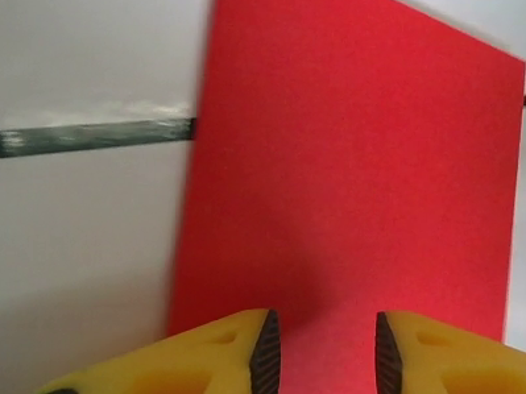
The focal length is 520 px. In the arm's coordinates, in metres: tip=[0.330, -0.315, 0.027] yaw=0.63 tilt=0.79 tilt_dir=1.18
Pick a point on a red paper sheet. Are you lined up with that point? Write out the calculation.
Red paper sheet: at (353, 168)
Where the gripper would land if lowered vertically: (288, 313)
Offset right in the picture ≈ 0.017 m
Offset up in the picture ≈ 0.027 m
Picture right, in the arm's axes = (cos(yaw), sin(yaw)) = (cos(0.63), sin(0.63)) = (0.808, 0.589)
Picture up, in the arm's axes = (-sin(yaw), cos(yaw)) = (-0.589, 0.808)
Move = offset right × picture right + offset up × picture up = 0.017 × (0.808, 0.589) + 0.027 × (-0.589, 0.808) = (-0.002, 0.032) m
Goal = tip + move = (0.330, -0.315) + (-0.002, 0.032) = (0.328, -0.283) m
Length of the move = √((-0.002)² + 0.032²) = 0.032 m
Lined up (within 0.02 m)? 0.032 ≥ 0.02, so no
